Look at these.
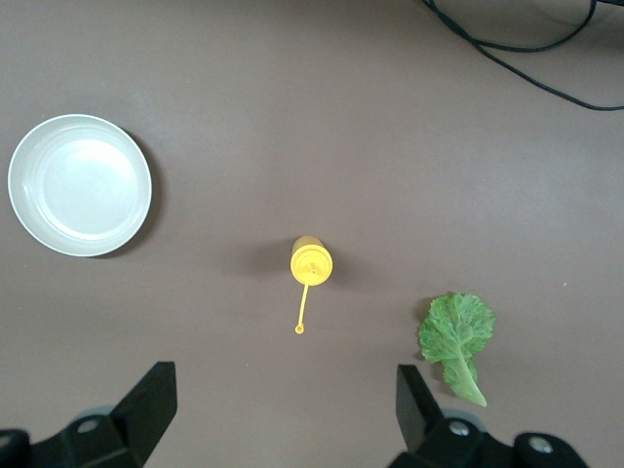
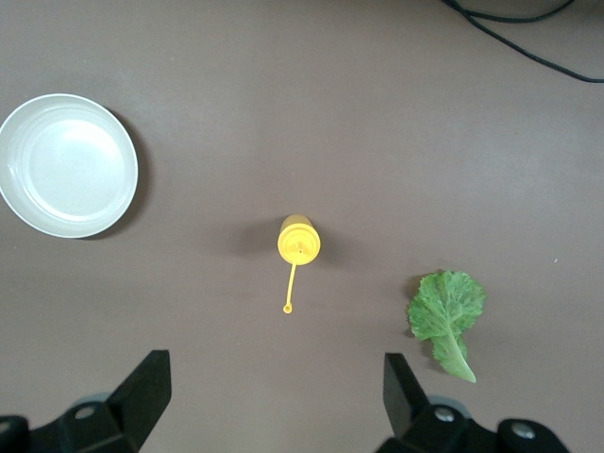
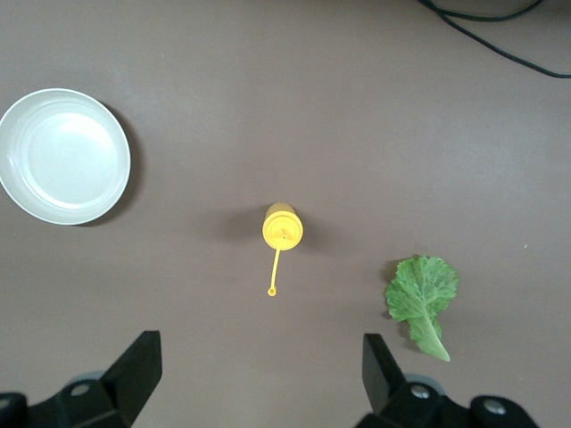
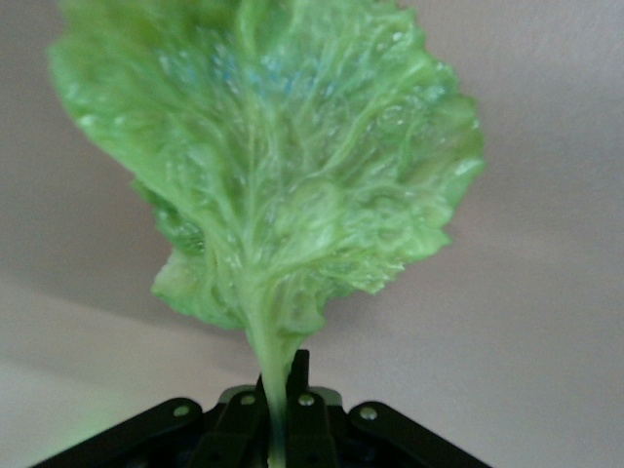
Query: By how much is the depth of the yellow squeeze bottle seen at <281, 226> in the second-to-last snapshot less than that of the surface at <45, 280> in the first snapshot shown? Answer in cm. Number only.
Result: 16.5
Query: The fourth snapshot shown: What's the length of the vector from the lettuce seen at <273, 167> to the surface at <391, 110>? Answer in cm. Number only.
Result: 3.5
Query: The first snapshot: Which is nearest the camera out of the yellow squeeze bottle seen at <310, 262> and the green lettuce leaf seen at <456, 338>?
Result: yellow squeeze bottle
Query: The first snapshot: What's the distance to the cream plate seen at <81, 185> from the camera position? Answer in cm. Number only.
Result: 54.7
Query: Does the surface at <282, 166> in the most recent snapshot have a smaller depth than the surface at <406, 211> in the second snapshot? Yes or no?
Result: Yes
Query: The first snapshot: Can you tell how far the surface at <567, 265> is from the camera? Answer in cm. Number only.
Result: 58.6
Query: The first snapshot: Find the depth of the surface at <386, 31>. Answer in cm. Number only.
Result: 54.6
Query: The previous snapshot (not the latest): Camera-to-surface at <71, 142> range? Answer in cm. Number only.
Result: 52.3
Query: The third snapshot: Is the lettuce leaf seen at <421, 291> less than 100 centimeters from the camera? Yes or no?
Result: Yes
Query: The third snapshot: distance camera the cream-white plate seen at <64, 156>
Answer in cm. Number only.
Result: 52.5
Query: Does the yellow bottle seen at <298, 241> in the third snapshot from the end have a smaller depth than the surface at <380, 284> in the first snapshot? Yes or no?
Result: Yes
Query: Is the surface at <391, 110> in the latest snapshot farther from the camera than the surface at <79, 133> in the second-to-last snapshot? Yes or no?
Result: No
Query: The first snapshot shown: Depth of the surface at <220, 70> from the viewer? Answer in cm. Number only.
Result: 54.4
